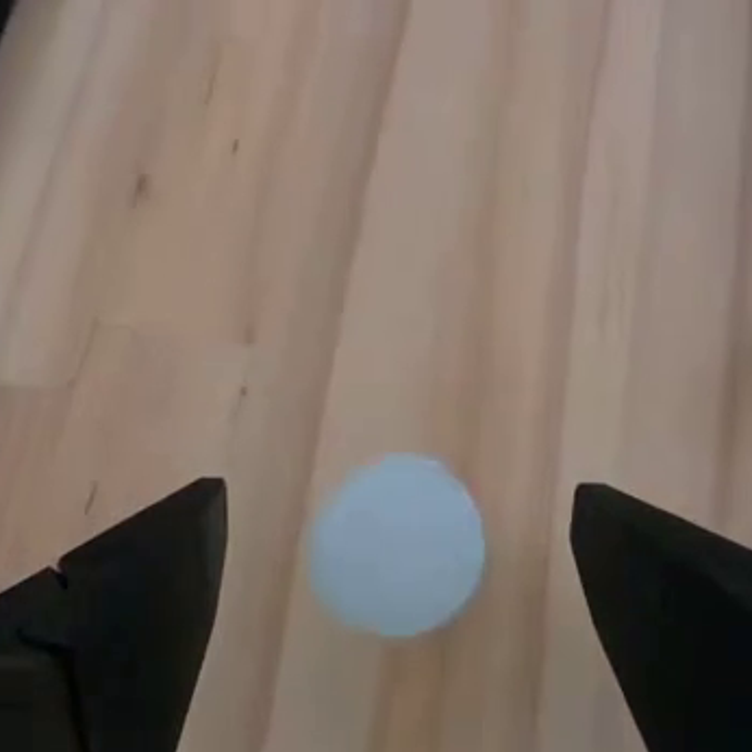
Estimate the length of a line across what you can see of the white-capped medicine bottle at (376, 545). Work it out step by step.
True size ≈ 2.5 cm
Opposite edges: (309, 545), (485, 545)
Size in the image = 485 - 309 = 176 px
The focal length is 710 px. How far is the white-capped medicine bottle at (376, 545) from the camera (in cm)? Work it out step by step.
Depth = focal length * true size / size in the image = 710 * 2.5 / 176 = 10.1 cm
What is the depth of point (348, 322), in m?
0.175
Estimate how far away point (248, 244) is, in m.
0.185
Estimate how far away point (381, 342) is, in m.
0.172
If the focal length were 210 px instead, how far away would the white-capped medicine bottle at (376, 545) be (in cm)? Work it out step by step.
Depth = focal length * true size / size in the image = 210 * 2.5 / 176 = 3.0 cm
